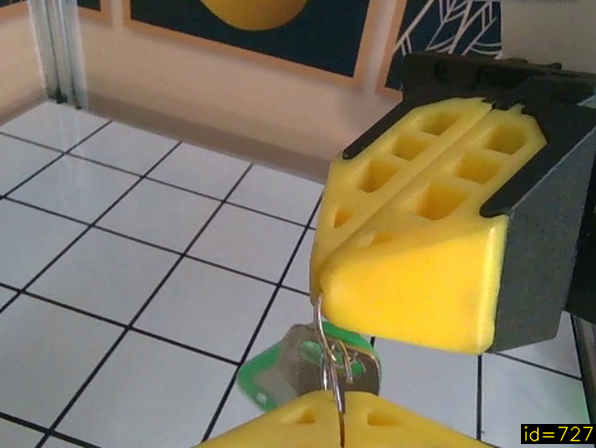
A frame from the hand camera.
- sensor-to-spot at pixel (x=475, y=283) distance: 0.10 m.
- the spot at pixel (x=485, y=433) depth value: 0.40 m.
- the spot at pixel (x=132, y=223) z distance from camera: 0.54 m.
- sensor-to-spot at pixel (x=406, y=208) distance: 0.11 m.
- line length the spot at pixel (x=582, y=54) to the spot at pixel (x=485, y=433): 0.35 m.
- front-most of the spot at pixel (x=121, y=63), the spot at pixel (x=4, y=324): The spot at pixel (x=4, y=324).
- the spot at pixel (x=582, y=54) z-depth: 0.14 m.
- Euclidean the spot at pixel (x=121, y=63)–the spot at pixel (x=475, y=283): 0.73 m.
